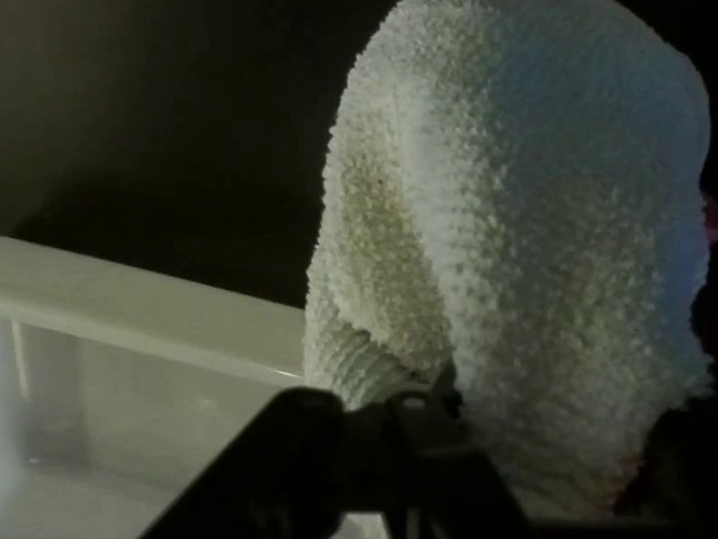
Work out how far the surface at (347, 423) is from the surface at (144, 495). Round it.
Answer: That's roughly 50 cm.
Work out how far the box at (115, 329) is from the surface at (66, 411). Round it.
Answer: That's roughly 24 cm.
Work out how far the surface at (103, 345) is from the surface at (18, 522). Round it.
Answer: That's roughly 17 cm.
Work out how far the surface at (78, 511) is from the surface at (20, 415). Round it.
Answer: That's roughly 9 cm.
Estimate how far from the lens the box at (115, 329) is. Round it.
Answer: Its depth is about 36 cm.
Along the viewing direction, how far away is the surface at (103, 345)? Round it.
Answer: About 51 cm from the camera.
